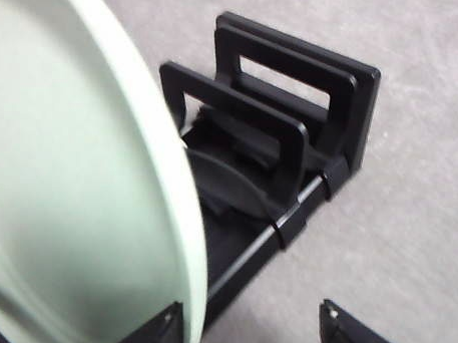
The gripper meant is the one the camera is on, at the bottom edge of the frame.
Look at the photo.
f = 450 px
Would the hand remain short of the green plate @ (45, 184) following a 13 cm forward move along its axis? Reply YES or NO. NO.
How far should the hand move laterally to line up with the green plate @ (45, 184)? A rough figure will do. 8 cm to the left or so.
